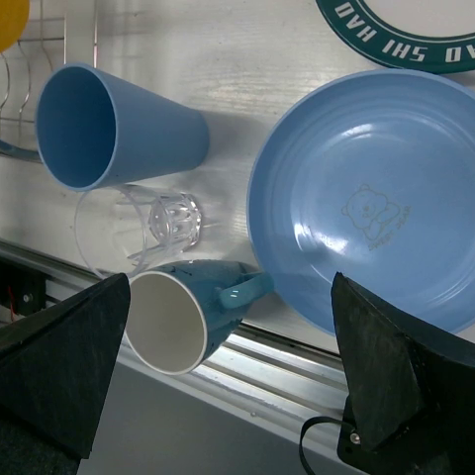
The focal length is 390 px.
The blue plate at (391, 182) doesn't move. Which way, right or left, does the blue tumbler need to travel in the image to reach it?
Right.
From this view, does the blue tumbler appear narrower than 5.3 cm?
No.
